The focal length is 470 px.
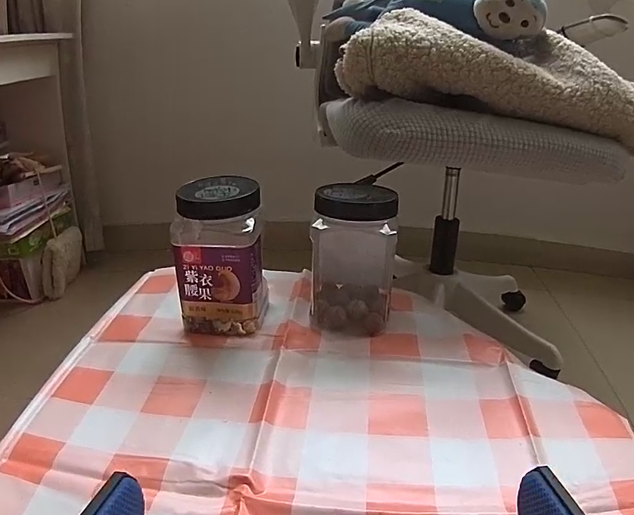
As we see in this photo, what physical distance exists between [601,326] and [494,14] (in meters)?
0.874

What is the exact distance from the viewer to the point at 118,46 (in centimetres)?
121.5

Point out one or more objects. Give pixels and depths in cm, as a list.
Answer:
- checked table (341, 422): 40.2 cm

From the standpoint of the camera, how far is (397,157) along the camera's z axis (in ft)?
1.886

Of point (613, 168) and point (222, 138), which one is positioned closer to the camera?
point (613, 168)

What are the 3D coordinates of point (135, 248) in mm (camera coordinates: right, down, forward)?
(-595, -48, 1465)

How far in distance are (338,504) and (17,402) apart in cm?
80.2

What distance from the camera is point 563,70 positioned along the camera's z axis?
593 mm

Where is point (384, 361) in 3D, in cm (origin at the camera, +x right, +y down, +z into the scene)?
(7.2, 10.9, 48.2)

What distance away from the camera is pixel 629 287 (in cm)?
128.7

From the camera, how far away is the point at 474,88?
56.9cm

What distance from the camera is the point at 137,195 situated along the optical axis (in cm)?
140.0

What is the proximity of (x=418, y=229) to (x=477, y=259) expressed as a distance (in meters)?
0.212

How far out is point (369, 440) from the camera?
0.380 metres

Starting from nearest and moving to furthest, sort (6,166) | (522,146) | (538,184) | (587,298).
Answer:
(522,146) < (6,166) < (587,298) < (538,184)

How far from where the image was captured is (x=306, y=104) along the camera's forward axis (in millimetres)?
1281

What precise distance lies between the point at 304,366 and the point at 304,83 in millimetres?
993
